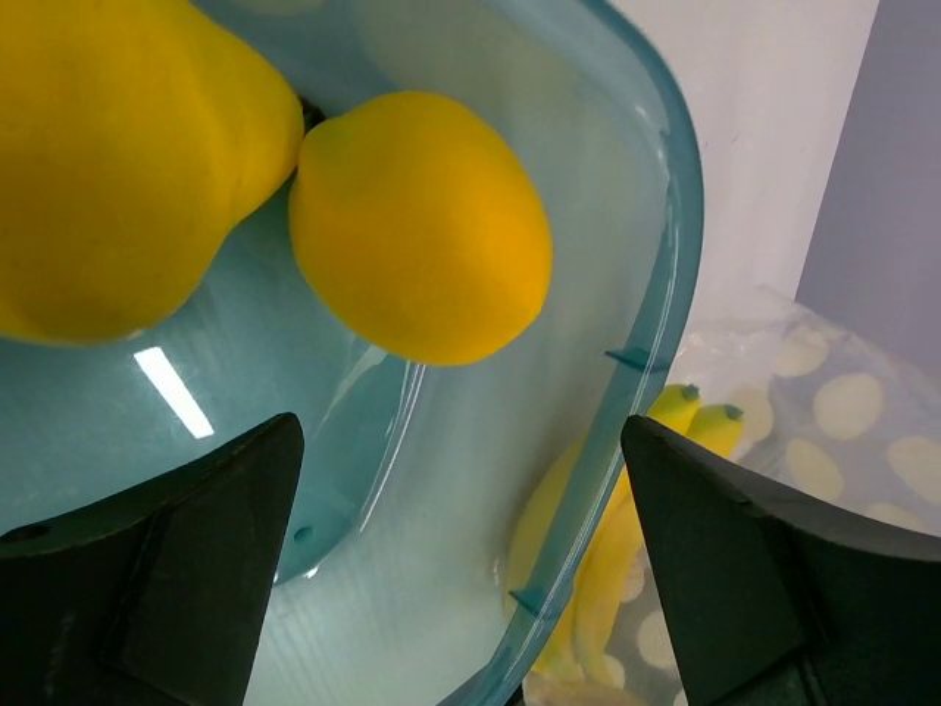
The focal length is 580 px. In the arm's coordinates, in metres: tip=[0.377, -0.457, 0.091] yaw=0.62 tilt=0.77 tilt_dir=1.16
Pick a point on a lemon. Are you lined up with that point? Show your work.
Lemon: at (419, 227)
Going straight down, the gripper lands at: (330, 332)
Error right in the image ≈ 0.000 m
Error up in the image ≈ 0.050 m
Image right, in the arm's axes = (cos(yaw), sin(yaw)) = (cos(0.62), sin(0.62)) = (0.814, 0.581)
Image up, in the arm's axes = (-sin(yaw), cos(yaw)) = (-0.581, 0.814)
Move = error right · image right + error up · image up = 0.000 · (0.814, 0.581) + 0.050 · (-0.581, 0.814) = (-0.029, 0.041) m
Goal = tip + move = (0.377, -0.457) + (-0.029, 0.041) = (0.348, -0.416) m
Length of the move = √((-0.029)² + 0.041²) = 0.050 m
Lined up (within 0.02 m)? 0.050 ≥ 0.02, so no
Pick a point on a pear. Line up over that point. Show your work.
Pear: at (103, 163)
Going straight down, the gripper lands at: (330, 332)
Error right in the image ≈ -0.062 m
Error up in the image ≈ 0.073 m
Image right, in the arm's axes = (cos(yaw), sin(yaw)) = (cos(0.62), sin(0.62)) = (0.814, 0.581)
Image up, in the arm's axes = (-sin(yaw), cos(yaw)) = (-0.581, 0.814)
Move = error right · image right + error up · image up = -0.062 · (0.814, 0.581) + 0.073 · (-0.581, 0.814) = (-0.093, 0.023) m
Goal = tip + move = (0.377, -0.457) + (-0.093, 0.023) = (0.284, -0.434) m
Length of the move = √((-0.093)² + 0.023²) = 0.096 m
Lined up to begin with (within 0.02 m)? 0.096 ≥ 0.02, so no
